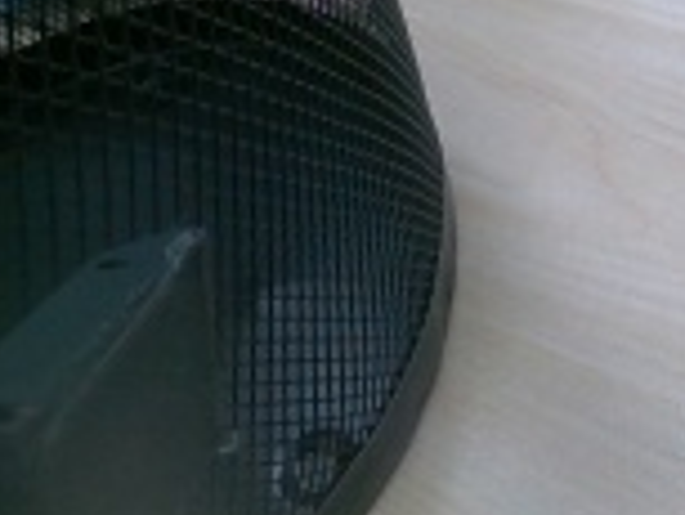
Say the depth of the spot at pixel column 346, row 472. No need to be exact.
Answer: 175 mm.
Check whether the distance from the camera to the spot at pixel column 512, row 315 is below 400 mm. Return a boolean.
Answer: True
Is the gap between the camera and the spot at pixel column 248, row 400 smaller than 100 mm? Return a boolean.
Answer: False
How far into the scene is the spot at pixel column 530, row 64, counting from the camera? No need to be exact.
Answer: 241 mm.
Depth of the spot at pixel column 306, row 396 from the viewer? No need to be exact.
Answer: 200 mm.
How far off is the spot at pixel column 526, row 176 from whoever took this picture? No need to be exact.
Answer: 219 mm.
